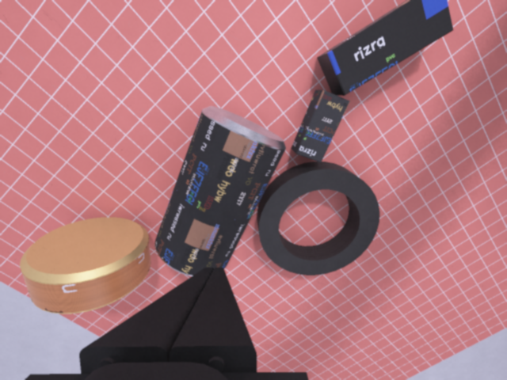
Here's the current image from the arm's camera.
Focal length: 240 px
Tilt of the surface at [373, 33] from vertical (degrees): 90°
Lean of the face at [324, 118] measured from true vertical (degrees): 90°
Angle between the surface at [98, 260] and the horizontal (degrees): 90°
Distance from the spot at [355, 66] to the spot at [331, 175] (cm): 8.2 centimetres
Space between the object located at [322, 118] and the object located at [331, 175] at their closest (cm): 0.5 centimetres
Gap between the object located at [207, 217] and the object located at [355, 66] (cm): 5.6 centimetres
